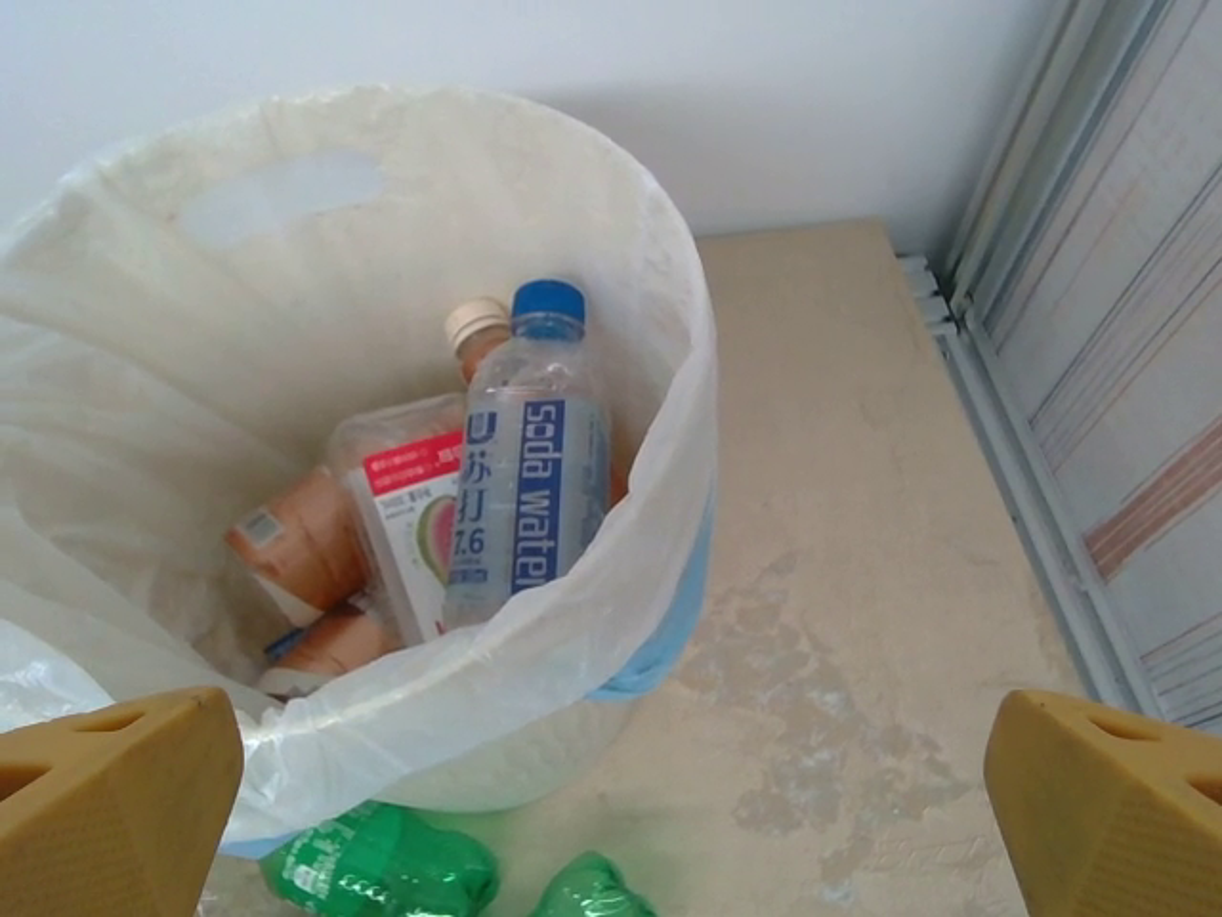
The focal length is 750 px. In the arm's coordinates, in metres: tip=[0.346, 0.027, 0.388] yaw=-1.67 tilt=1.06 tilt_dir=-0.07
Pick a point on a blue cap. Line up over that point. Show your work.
Blue cap: pixel (554, 297)
Going straight down, the gripper lands at: (654, 902)
Error right in the image ≈ -0.033 m
Error up in the image ≈ 0.212 m
Image right, in the arm's axes = (cos(yaw), sin(yaw)) = (cos(-1.67), sin(-1.67)) = (-0.099, -0.995)
Image up, in the arm's axes = (-sin(yaw), cos(yaw)) = (0.995, -0.099)
Move = error right * image right + error up * image up = -0.033 * (-0.099, -0.995) + 0.212 * (0.995, -0.099) = (0.214, 0.012) m
New position = tip + move = (0.346, 0.027) + (0.214, 0.012) = (0.560, 0.039) m
Distance to move = sqrt(0.214^2 + 0.012^2) = 0.214 m
Lined up before the move (within 0.02 m)? 0.214 >= 0.02, so no
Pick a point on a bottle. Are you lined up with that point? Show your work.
Bottle: pixel (531, 482)
Going straight down, the gripper lands at: (654, 902)
Error right in the image ≈ -0.038 m
Error up in the image ≈ 0.120 m
Image right, in the arm's axes = (cos(yaw), sin(yaw)) = (cos(-1.67), sin(-1.67)) = (-0.099, -0.995)
Image up, in the arm's axes = (-sin(yaw), cos(yaw)) = (0.995, -0.099)
Move = error right * image right + error up * image up = -0.038 * (-0.099, -0.995) + 0.120 * (0.995, -0.099) = (0.123, 0.026) m
New position = tip + move = (0.346, 0.027) + (0.123, 0.026) = (0.469, 0.053) m
Distance to move = sqrt(0.123^2 + 0.026^2) = 0.126 m
Lined up (within 0.02 m)? 0.126 >= 0.02, so no
